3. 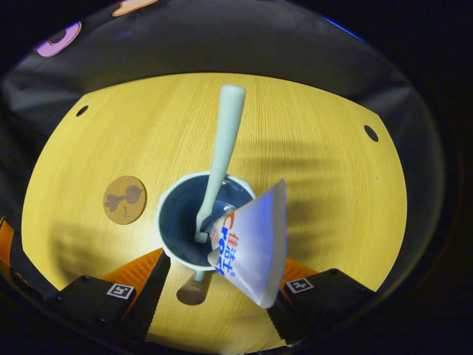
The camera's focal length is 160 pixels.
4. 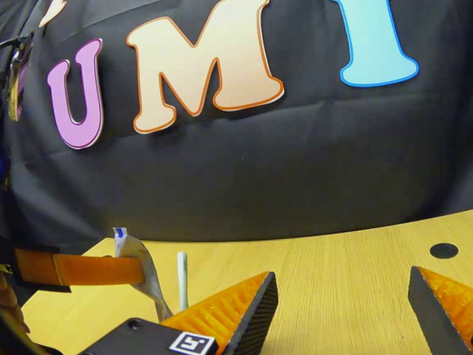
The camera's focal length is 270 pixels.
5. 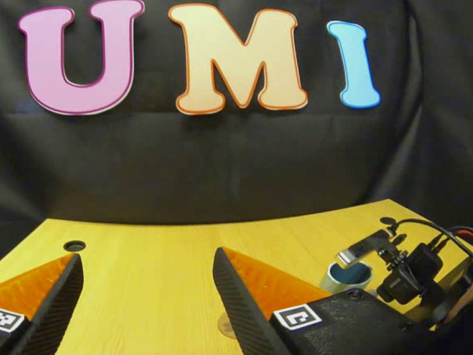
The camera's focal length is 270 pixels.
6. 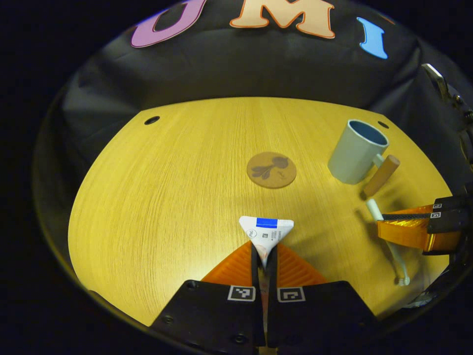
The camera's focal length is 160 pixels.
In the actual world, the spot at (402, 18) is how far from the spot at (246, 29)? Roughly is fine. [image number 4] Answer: Best guess: 35 cm.
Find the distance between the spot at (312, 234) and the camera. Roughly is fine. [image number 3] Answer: About 19 cm.
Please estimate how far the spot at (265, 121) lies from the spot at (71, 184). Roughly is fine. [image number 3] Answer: Looks like 42 cm.
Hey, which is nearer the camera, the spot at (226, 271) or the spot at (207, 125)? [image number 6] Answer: The spot at (226, 271), it seems.
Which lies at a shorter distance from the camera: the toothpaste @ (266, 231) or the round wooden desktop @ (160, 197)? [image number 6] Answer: The nearer one is the toothpaste.
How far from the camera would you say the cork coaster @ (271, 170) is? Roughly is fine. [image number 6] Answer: Looks like 27 cm.
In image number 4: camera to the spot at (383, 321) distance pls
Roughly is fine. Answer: 26 cm, roughly.
